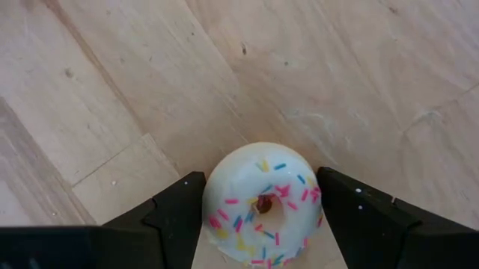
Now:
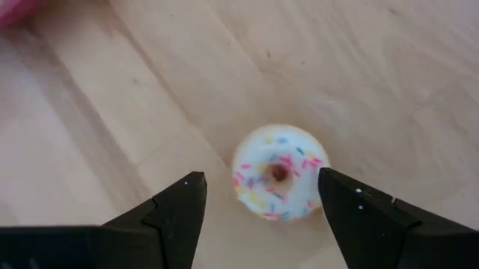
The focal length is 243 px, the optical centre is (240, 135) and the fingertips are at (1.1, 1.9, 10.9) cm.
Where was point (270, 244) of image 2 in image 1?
out of view
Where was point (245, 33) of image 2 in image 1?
[216, 22]
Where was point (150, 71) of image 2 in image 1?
[87, 59]
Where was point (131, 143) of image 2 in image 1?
[63, 154]
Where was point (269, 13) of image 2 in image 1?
out of view
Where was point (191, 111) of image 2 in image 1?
[145, 116]
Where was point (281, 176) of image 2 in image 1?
[267, 206]
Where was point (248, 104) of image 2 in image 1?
[216, 111]
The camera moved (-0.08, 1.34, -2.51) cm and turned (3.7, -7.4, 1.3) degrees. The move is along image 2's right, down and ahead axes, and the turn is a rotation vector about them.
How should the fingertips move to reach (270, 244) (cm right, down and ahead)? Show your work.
In image 1: out of view, so can't triangulate
Depth ≈ 13.3 cm
Right of the camera = (x - centre x) * depth / focal length = (270 - 240) * 13.3 / 243 = 1.6 cm
Down from the camera = (y - centre y) * depth / focal length = (244 - 135) * 13.3 / 243 = 6.0 cm
From the fingertips = (right, down, depth) - fingertips = (1.6, 6.0, 13.3) - (1.1, 1.9, 10.9) = (0.5, 4.1, 2.4) cm
Would closing now pinch that exact spot? no
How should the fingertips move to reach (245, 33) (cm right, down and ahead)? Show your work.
In image 1: (216, 22)
Lens distortion: small
Corrected for the turn = (216, 22) rotated by (-3.7, 7.4, -1.3) degrees = (245, 41)
Parallax in y = 41 - 33 = 8 px, too small to triangulate
Depth ≈ 12.7 cm
Right of the camera = (x - centre x) * depth / focal length = (245 - 240) * 12.7 / 243 = 0.3 cm
Down from the camera = (y - centre y) * depth / focal length = (33 - 135) * 12.7 / 243 = -5.3 cm
From the fingertips = (right, down, depth) - fingertips = (0.3, -5.3, 12.7) - (1.1, 1.9, 10.9) = (-0.8, -7.2, 1.8) cm
Would closing now pinch that exact spot? no
